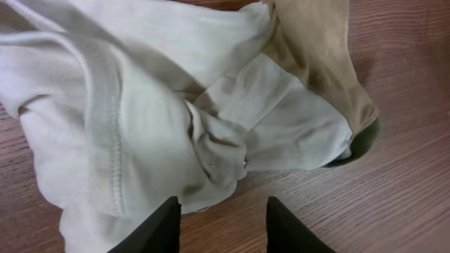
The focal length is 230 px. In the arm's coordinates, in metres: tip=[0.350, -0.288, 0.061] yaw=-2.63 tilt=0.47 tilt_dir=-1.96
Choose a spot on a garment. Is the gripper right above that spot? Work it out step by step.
Garment: pixel (164, 95)
Going straight down, the gripper lands at: (193, 168)
Error right in the picture ~ -0.016 m
Error up in the picture ~ 0.045 m
Picture right, in the arm's axes = (cos(yaw), sin(yaw)) = (cos(-2.63), sin(-2.63)) = (-0.872, -0.490)
Picture up, in the arm's axes = (-sin(yaw), cos(yaw)) = (0.490, -0.872)
Move = error right * picture right + error up * picture up = -0.016 * (-0.872, -0.490) + 0.045 * (0.490, -0.872) = (0.036, -0.031) m
New position = tip + move = (0.350, -0.288) + (0.036, -0.031) = (0.386, -0.319) m
Distance to move = sqrt(0.036**2 + (-0.031)**2) = 0.048 m
Lined up (within 0.02 m)? 0.048 >= 0.02, so no
